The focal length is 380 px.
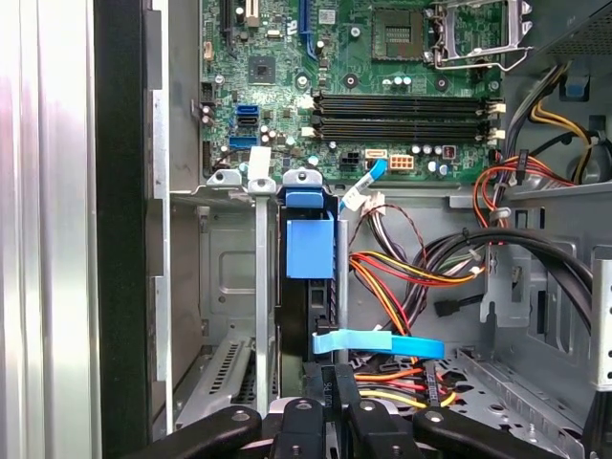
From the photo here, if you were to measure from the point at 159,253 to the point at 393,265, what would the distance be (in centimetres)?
16.0

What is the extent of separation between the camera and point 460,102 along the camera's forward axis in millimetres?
303

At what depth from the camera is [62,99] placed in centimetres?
31.5

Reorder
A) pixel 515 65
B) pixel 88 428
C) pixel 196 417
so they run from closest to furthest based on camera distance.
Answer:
pixel 196 417
pixel 515 65
pixel 88 428

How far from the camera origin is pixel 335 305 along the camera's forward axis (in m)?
0.178

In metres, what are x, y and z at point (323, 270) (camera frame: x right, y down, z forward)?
(0.008, 0.016, 0.168)

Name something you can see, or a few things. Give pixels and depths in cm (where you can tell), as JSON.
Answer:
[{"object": "flat blue data cable", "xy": [382, 342]}, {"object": "disk", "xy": [308, 249], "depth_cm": 16.7}]

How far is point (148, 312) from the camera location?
152mm

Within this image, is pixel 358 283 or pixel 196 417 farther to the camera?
pixel 358 283

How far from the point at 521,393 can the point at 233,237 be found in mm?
237

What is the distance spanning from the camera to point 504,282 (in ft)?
0.895

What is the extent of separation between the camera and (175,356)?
0.761 ft

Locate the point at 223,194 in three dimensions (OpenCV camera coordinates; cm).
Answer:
(-4.2, -2.1, 19.4)

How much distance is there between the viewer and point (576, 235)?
228mm

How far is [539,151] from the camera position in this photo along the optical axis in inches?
12.58

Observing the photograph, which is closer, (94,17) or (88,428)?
(94,17)

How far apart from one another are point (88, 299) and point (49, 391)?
8.7cm
